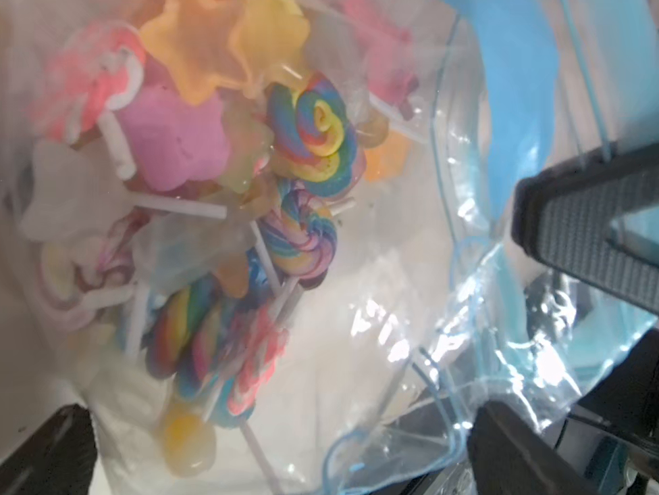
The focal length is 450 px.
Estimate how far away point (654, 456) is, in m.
0.248
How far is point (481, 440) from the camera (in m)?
0.093
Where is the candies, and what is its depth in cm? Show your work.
Position in the image: (185, 139)
Edge pixels: (124, 134), (223, 109)
Span in pixels = sqrt((223 - 124)^2 + (134 - 109)^2) = 102 px
Physical span: about 2.1 cm
Depth = focal length * physical span / span in pixels = 450 * 2.1 / 102 = 9.3 cm
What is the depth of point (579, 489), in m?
0.071
